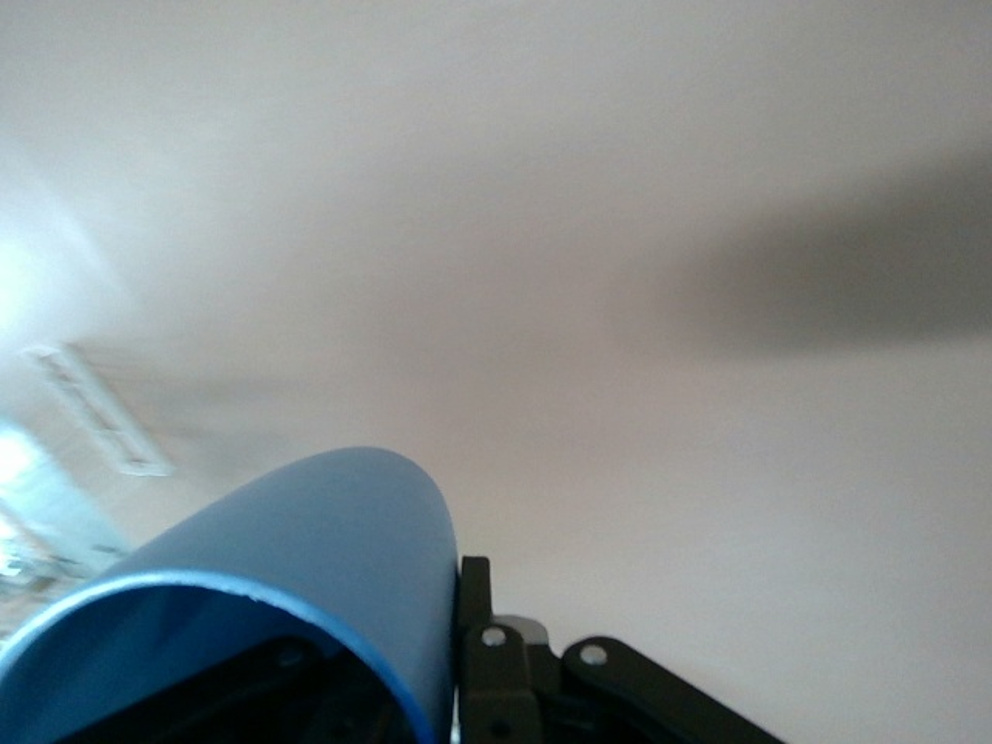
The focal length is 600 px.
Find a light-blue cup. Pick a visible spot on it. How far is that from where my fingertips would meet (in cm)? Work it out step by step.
Where the fingertips would meet: at (460, 592), depth: about 16.4 cm
Light-blue cup: at (332, 551), depth: about 10.5 cm
Forward = object depth - fingertip depth = 10.5 - 16.4 = -5.9 cm
Right of the fingertips: about -1.9 cm
Down from the fingertips: about -2.9 cm
Distance = sqrt(forward^2 + right^2 + down^2) = sqrt((-5.9)^2 + (-1.9)^2 + (-2.9)^2) = 6.8 cm
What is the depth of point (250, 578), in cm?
9.0
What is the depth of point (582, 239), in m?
0.328
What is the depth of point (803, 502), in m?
0.358
